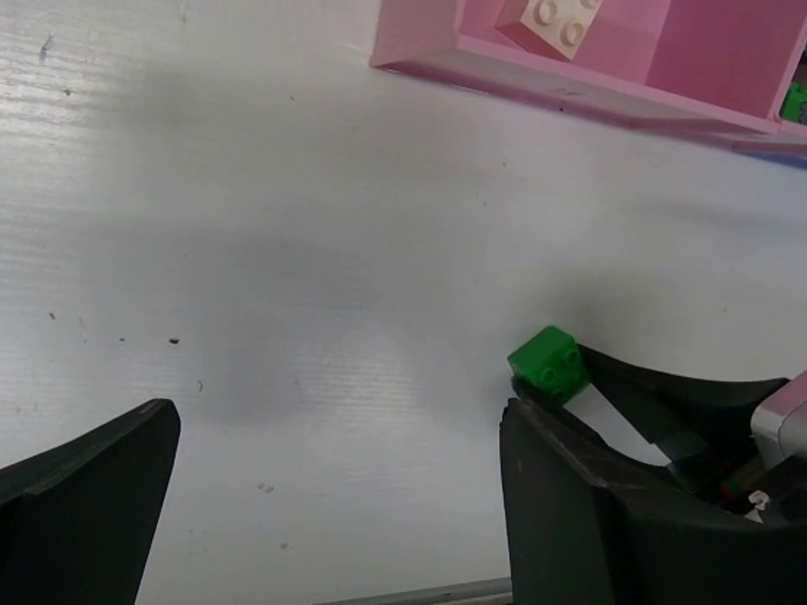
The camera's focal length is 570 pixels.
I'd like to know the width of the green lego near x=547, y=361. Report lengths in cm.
~3.1 centimeters
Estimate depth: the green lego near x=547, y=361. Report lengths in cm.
~30.3 centimeters
